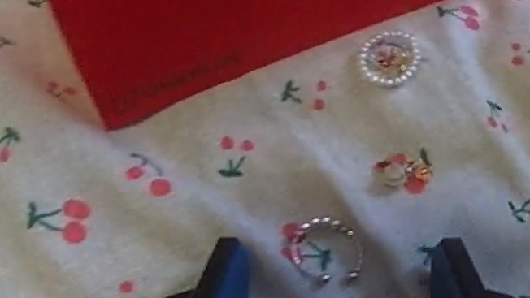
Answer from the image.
the round pearl brooch @ (391,58) - width - 2 cm
farther object (the round pearl brooch @ (391,58) | the red box @ (175,18)) - the round pearl brooch
